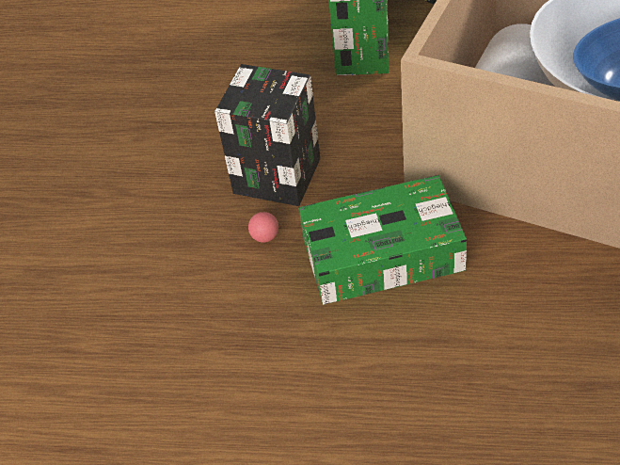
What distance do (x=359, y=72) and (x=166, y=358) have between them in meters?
0.42

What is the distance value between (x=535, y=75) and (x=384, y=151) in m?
0.18

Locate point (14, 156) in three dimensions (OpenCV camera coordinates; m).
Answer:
(-0.326, -0.084, 1.111)

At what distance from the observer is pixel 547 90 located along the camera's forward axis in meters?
0.86

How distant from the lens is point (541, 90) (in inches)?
33.75

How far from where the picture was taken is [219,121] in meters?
0.96

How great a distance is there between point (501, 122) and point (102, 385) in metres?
0.43

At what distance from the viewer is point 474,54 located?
1093 mm

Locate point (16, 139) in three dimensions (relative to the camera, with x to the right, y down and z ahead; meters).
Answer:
(-0.329, -0.104, 1.128)

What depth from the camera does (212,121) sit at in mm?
1118

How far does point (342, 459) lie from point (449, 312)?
177 mm

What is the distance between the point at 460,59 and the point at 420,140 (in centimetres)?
13.1

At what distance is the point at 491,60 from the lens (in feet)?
3.23

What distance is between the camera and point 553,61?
0.97 metres

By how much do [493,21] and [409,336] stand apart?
1.363 ft

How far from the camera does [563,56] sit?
0.98m

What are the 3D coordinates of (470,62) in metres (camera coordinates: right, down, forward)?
(0.175, -0.185, 1.088)

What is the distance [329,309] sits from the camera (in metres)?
0.94
